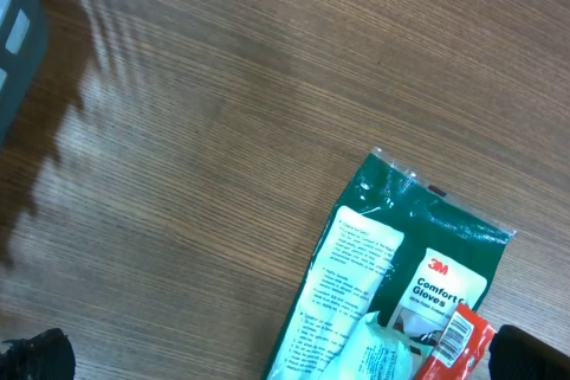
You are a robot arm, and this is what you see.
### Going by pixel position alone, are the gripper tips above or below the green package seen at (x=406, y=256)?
Below

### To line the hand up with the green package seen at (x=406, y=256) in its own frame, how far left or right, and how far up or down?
Right: 8.2 centimeters / down: 7.4 centimeters

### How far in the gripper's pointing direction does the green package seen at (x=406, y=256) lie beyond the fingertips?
16.0 centimeters

